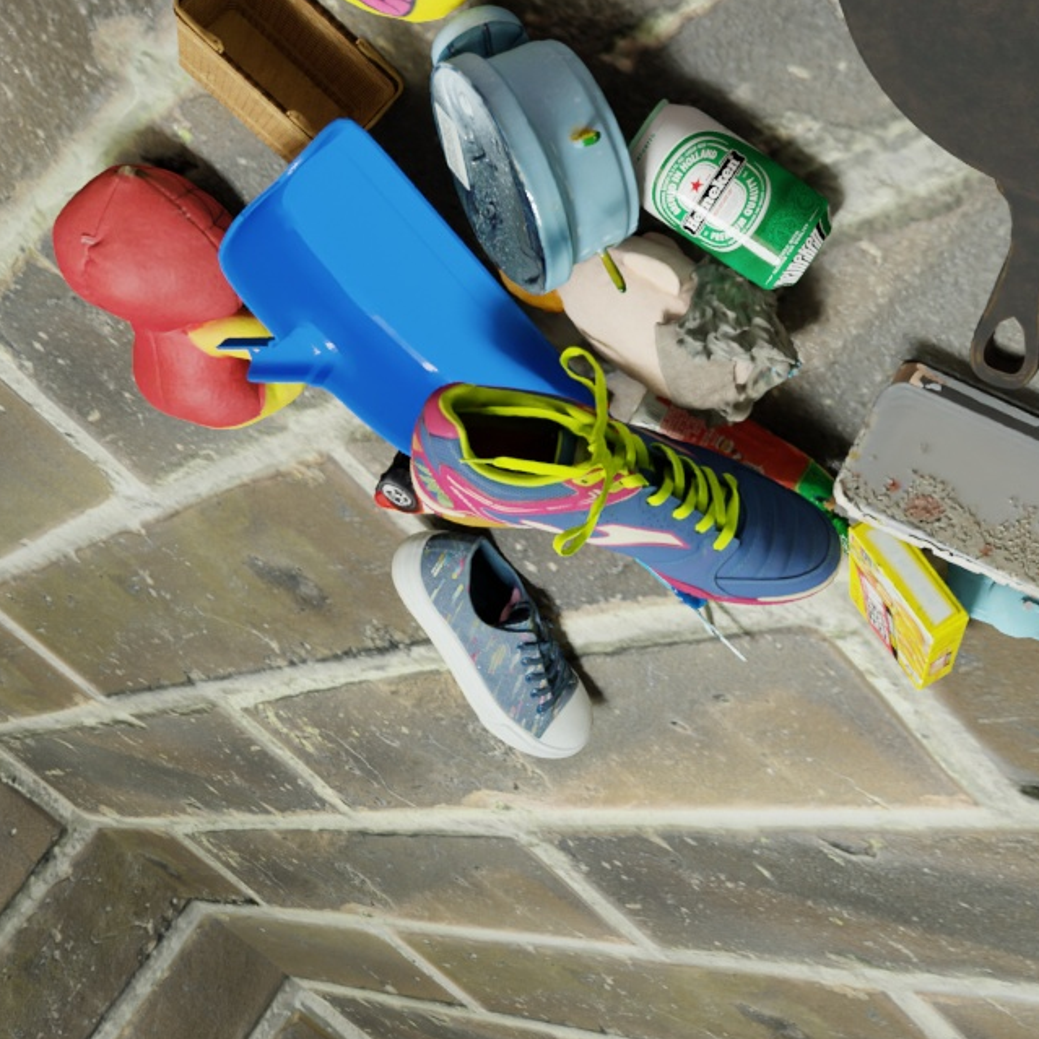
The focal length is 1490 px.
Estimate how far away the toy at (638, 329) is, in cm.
78.7
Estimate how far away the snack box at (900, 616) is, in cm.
84.7
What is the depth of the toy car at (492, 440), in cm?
96.7
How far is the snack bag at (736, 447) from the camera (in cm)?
87.0
